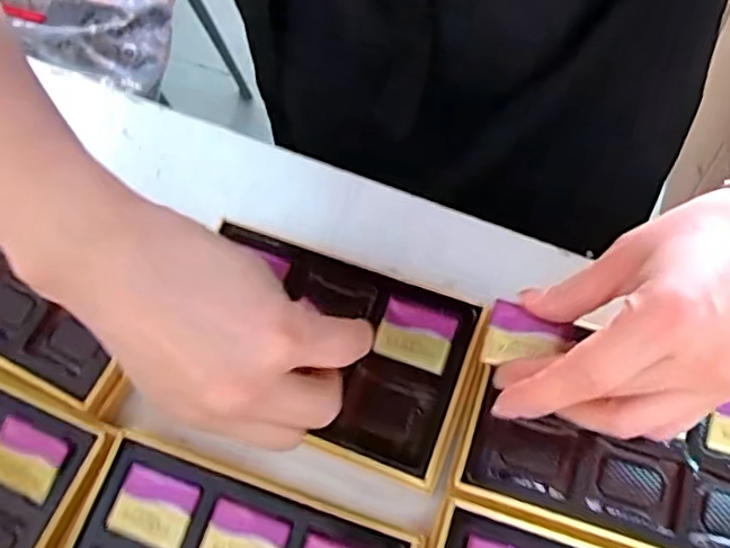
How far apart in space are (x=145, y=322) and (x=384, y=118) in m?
0.278

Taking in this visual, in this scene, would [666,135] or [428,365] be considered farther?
[666,135]

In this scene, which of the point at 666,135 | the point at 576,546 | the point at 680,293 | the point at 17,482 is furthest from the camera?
the point at 666,135

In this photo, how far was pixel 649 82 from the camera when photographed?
0.415m

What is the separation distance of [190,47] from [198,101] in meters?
0.110

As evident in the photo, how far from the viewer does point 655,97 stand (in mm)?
425

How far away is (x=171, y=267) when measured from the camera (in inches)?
9.03

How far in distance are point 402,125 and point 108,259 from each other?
0.274 m

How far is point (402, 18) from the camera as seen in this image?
38.8 cm

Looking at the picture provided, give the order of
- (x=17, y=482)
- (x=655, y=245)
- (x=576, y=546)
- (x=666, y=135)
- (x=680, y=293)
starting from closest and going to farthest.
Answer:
1. (x=680, y=293)
2. (x=655, y=245)
3. (x=576, y=546)
4. (x=17, y=482)
5. (x=666, y=135)

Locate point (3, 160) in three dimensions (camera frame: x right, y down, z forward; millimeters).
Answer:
(-129, -41, 232)

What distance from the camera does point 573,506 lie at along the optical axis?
1.010 feet

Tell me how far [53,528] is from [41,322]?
0.371ft

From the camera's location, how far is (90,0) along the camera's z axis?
74.0 centimetres

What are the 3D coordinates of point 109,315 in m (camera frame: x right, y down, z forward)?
(-0.094, 0.015, 0.237)

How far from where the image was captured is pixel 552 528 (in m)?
0.304

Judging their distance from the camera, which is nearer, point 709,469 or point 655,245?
point 655,245

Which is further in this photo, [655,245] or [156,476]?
[156,476]

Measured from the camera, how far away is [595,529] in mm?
303

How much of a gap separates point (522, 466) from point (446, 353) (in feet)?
0.221

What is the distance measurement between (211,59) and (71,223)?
122.8cm

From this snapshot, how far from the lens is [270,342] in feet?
0.743

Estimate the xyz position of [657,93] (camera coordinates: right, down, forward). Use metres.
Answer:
(0.197, -0.121, 0.423)
